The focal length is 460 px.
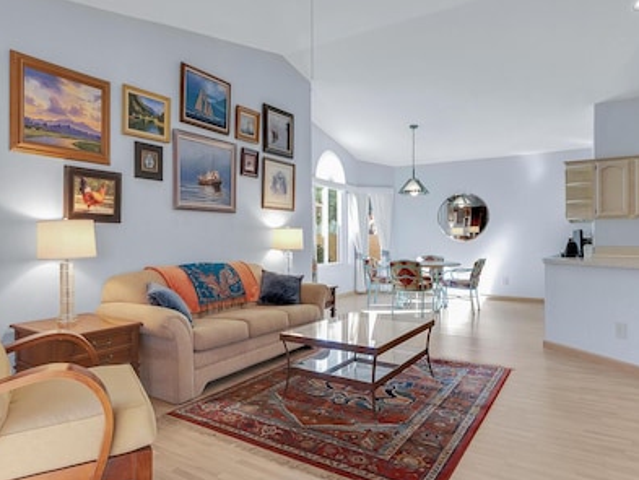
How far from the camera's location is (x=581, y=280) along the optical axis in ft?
15.0

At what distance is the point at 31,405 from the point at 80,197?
209 cm

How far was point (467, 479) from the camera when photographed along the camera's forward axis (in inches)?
86.9

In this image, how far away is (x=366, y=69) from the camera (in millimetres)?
5716

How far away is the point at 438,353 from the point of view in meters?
4.61

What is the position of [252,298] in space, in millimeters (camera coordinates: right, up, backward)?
(-704, -606, -4624)

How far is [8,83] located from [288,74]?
3.54 metres

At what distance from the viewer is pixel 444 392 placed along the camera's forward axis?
340cm

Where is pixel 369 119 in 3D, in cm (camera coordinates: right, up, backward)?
(74, 187, -729)

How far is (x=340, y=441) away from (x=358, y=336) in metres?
0.80

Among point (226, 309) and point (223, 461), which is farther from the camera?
point (226, 309)

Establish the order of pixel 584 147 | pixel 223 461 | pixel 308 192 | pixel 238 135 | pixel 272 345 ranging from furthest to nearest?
pixel 584 147
pixel 308 192
pixel 238 135
pixel 272 345
pixel 223 461

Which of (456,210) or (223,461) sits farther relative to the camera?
(456,210)

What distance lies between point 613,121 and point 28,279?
6.56 m

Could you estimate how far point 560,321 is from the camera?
4792 millimetres

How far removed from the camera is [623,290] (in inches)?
164

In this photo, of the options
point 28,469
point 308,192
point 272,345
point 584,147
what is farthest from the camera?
point 584,147

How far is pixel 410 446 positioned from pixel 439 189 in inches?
297

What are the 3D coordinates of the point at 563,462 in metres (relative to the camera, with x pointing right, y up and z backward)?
(1.21, -1.13, -2.42)

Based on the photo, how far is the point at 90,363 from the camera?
7.99 ft

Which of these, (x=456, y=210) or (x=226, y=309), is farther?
(x=456, y=210)

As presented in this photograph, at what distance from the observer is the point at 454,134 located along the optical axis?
305 inches

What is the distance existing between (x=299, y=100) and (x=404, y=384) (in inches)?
157
